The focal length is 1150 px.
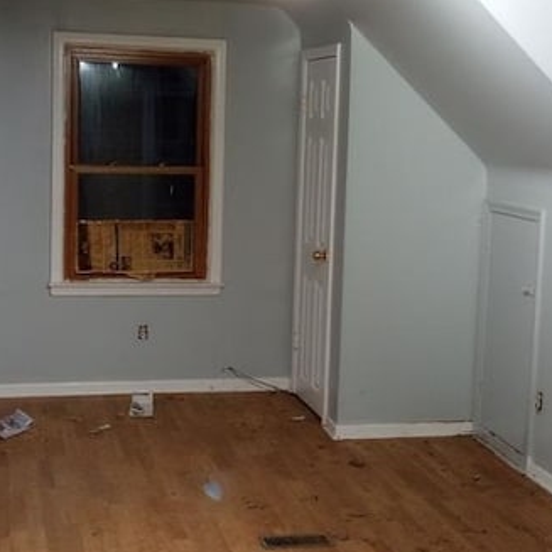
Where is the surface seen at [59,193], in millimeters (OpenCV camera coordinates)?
(-1157, -443, 6146)

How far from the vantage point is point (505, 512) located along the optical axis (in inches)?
186

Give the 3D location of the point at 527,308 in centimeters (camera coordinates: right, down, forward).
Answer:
(112, 14, 517)

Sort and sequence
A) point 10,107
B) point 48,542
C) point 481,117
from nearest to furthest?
1. point 48,542
2. point 481,117
3. point 10,107

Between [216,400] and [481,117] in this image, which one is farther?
[216,400]

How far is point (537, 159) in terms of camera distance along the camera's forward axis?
4971mm

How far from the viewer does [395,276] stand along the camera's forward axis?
221 inches

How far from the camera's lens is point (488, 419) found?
5.60 m

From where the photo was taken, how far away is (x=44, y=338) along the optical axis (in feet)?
20.4

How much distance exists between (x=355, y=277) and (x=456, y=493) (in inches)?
46.4

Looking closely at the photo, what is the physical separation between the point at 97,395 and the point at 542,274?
8.48ft

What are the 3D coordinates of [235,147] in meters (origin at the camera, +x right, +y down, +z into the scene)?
(-0.22, -0.71, 6.33)

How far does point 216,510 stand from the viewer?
15.3 ft

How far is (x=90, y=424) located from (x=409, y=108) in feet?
7.30

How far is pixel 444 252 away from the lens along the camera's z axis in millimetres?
5652

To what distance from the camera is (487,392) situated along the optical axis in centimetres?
562

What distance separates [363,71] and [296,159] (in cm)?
107

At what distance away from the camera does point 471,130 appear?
5368mm

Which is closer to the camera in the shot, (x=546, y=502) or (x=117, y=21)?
(x=546, y=502)

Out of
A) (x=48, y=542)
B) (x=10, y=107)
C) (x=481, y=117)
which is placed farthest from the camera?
(x=10, y=107)

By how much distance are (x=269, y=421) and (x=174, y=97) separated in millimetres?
1844

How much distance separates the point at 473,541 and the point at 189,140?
114 inches
